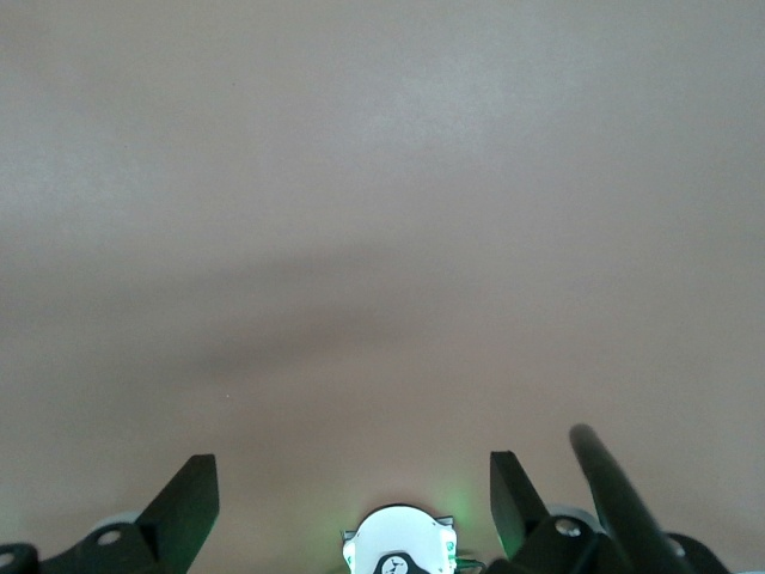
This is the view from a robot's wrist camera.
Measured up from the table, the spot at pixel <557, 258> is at 0 mm.
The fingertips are 493 mm off the table.
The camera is 636 mm above the table.
